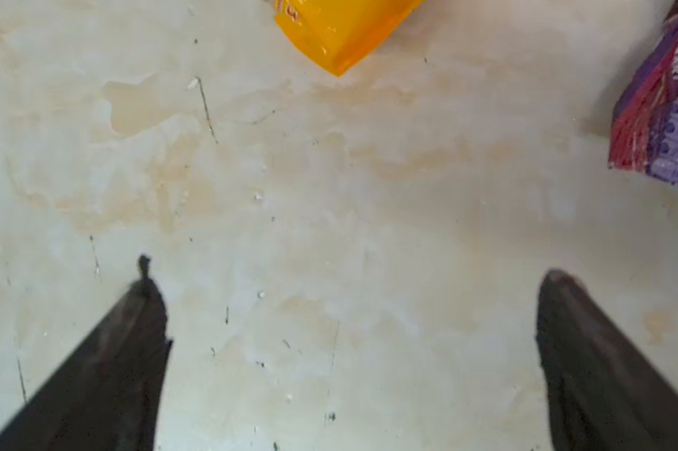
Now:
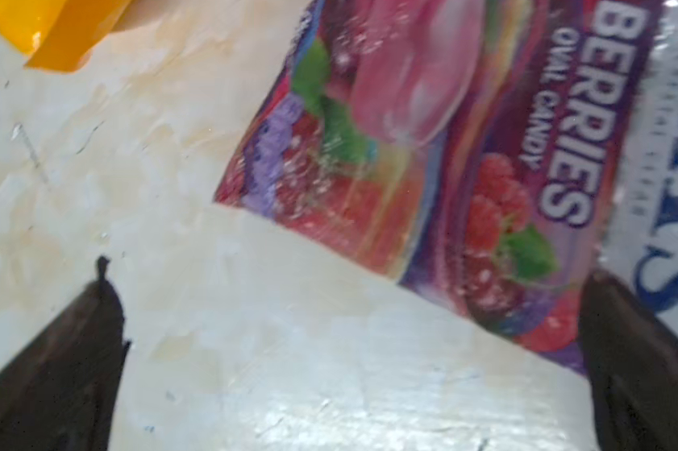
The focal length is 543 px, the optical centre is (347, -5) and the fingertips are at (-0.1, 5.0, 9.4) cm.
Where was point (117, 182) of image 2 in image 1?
[282, 160]
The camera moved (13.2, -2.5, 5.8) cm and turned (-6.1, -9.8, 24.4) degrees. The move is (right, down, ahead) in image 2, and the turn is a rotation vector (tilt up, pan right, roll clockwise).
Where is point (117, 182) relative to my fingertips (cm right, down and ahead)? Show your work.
In image 1: (282, 160)
Lens distortion: small
With the camera's turn undone = (282, 160) rotated by (6.1, 9.8, -24.4) degrees = (433, 93)
Parallax in x = 433 − 117 = 316 px
Pixels from centre = 433 − 347 = 86 px
Depth = (focal length × move right − pixels from centre × move ahead) ÷ parallax = (543 × 13.2 − 86 × 5.8) ÷ 316 = (7167.6 − 498.8) ÷ 316 = 6668.8 ÷ 316 = 21.1 cm
Right of the camera ≈ -8.9 cm
Down from the camera ≈ 6.8 cm
Offset = (right, down, depth) − fingertips = (-8.9, 6.8, 21.1) − (-0.1, 5.0, 9.4) = (-8.8, 1.8, 11.7) cm
Between the fingers? no
